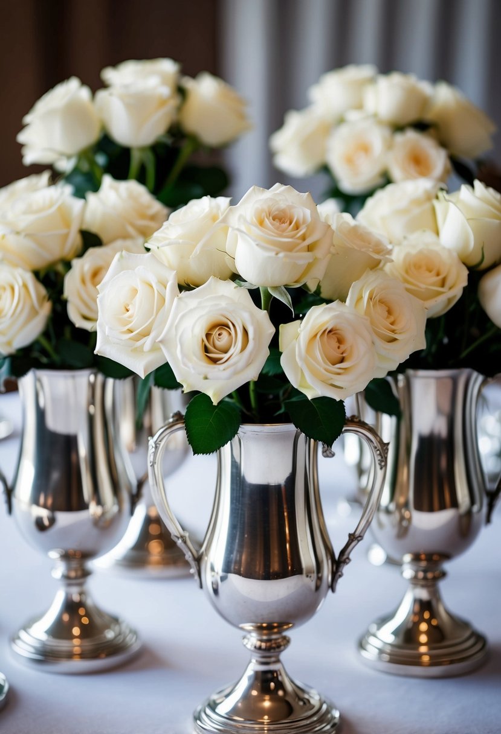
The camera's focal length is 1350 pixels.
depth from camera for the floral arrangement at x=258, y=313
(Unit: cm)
86.0 cm
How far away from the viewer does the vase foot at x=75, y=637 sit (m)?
1.073 m
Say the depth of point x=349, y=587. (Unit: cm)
120.6 cm
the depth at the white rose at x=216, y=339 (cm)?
86.4 cm
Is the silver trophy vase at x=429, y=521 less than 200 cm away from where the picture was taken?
Yep
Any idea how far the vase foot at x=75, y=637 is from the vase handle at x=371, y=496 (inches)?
10.9 in
